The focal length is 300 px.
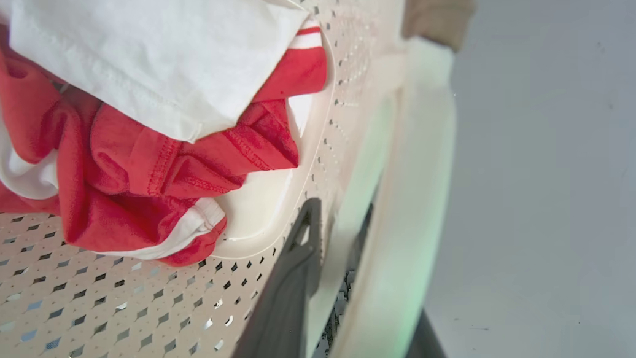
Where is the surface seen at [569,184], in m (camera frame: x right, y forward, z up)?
(0.400, 0.458, -0.008)

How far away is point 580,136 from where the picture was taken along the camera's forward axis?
0.441 metres

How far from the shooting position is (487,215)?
0.471 m

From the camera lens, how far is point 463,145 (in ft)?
1.500

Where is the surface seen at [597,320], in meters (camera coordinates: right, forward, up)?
(0.503, 0.498, -0.254)

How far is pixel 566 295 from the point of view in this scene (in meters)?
0.492

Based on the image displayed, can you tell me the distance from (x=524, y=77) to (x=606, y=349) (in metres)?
0.525

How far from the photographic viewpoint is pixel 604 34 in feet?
1.321

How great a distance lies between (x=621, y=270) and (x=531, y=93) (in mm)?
358

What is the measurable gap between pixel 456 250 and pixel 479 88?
0.818 feet

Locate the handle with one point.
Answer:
(414,185)

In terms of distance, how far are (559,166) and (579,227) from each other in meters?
0.115

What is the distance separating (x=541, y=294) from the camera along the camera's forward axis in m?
0.489

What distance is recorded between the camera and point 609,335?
1.643 ft

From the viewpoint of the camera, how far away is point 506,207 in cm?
47.2
